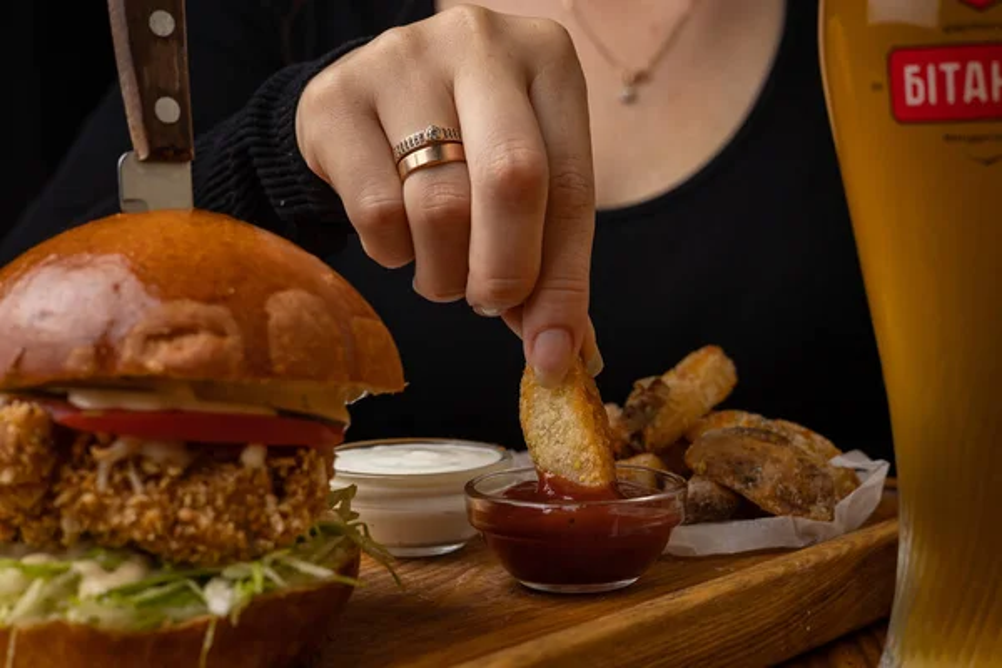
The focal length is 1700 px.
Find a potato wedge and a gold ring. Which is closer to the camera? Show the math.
Potato wedge: at (789, 433), depth: about 59.3 cm
Gold ring: at (430, 157), depth: about 46.6 cm
Comparison: 46.6 < 59.3
Closer: gold ring
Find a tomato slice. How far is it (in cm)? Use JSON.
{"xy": [197, 425], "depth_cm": 41.9}
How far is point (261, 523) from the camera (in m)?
0.43
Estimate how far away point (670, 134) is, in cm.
73.1
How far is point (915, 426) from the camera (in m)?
0.40
